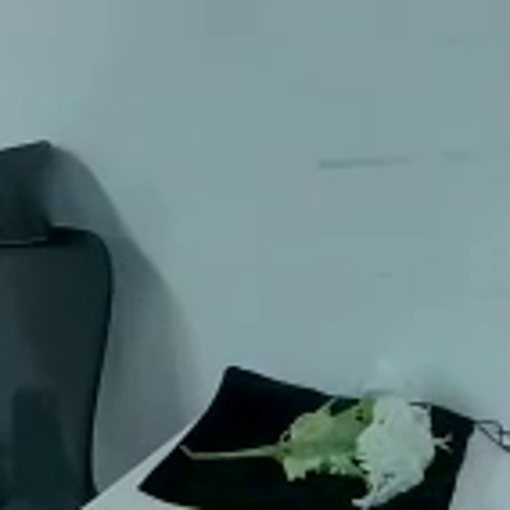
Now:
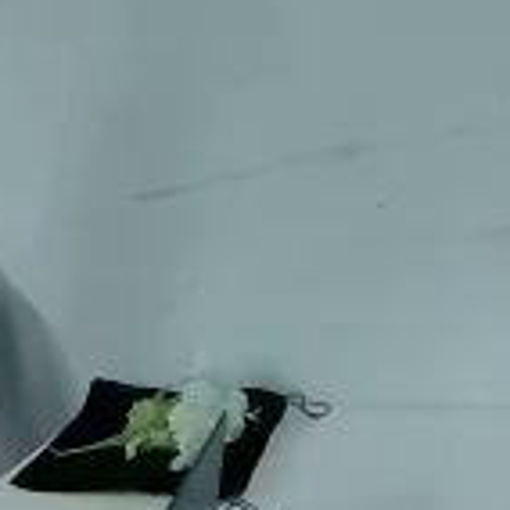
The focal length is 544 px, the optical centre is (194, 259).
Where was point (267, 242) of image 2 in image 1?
[486, 238]
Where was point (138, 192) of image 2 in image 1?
[323, 156]
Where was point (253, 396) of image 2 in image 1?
[437, 418]
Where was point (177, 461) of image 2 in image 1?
[367, 497]
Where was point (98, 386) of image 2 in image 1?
[234, 375]
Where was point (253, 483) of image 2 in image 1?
out of view
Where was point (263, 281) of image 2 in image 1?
[472, 284]
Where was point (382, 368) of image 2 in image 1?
out of view
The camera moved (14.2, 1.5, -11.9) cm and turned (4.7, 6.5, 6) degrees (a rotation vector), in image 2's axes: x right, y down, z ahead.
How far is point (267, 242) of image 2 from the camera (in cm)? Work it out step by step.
Match in image 1: (486, 238)
Lens distortion: too large to triangulate
Depth ≈ 65.8 cm
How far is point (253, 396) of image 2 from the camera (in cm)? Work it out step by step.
Match in image 1: (437, 418)
Lens distortion: too large to triangulate
Depth ≈ 69.6 cm
